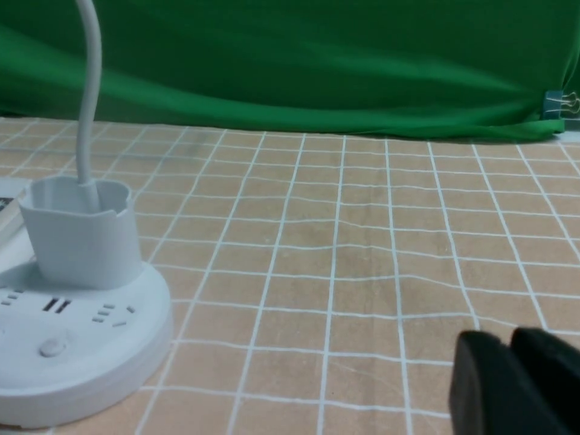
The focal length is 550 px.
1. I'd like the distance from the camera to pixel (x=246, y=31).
Approximately 65.2 cm.
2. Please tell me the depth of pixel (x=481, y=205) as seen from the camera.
About 52.9 cm from the camera.
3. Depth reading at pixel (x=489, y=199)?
Somewhere near 53.9 cm.
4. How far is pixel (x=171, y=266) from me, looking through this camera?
I'd estimate 44.0 cm.
